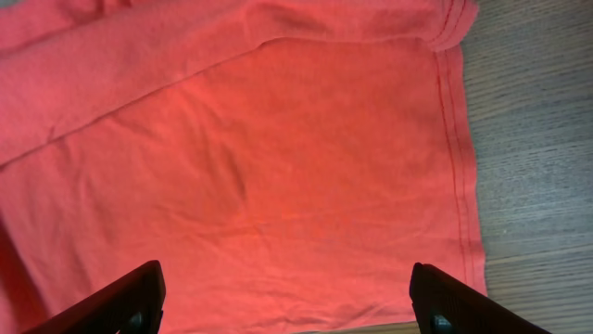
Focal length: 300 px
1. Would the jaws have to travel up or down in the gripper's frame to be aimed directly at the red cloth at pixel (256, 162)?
down
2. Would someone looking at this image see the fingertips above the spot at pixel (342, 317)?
yes
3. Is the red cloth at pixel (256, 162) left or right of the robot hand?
left
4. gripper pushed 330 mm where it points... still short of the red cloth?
no
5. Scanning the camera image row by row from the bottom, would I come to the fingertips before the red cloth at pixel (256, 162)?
yes
